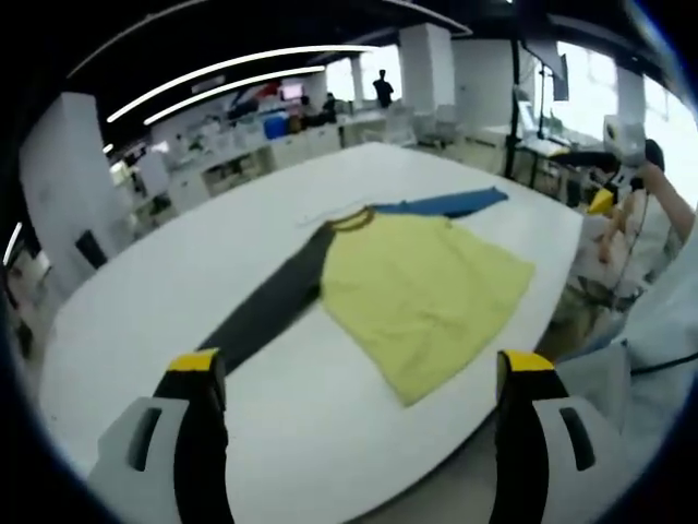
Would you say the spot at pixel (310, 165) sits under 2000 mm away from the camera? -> Yes.
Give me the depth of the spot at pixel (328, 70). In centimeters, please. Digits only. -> 537.1
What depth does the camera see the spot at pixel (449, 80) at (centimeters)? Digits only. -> 325.4
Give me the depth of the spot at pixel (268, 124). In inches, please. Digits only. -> 82.1
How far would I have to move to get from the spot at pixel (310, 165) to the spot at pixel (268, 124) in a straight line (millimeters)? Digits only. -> 1603
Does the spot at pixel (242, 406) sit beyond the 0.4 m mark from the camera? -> No.
